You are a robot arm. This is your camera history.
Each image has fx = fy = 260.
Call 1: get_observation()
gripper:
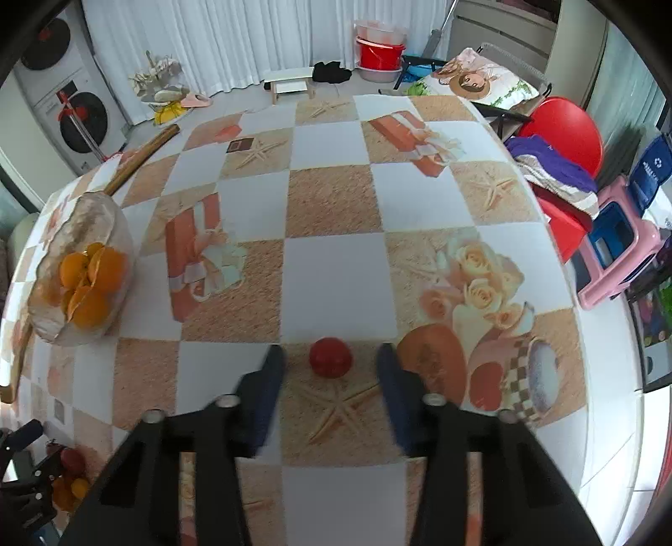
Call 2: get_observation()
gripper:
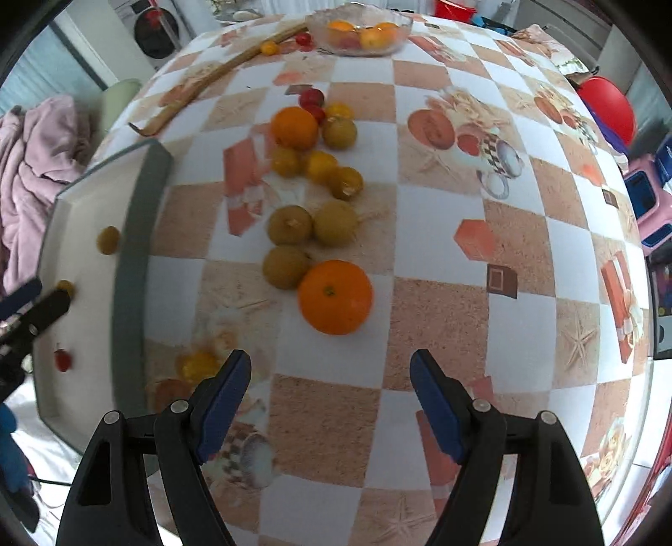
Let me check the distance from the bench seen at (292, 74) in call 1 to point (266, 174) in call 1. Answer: 59.9 inches
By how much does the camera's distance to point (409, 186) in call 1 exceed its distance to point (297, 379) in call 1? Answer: 1.7 inches
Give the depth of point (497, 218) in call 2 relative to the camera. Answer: 6.0 inches
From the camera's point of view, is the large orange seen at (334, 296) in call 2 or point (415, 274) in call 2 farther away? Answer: point (415, 274) in call 2
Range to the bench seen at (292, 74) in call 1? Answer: 44.9 inches
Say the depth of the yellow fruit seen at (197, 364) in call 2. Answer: 5.4 inches
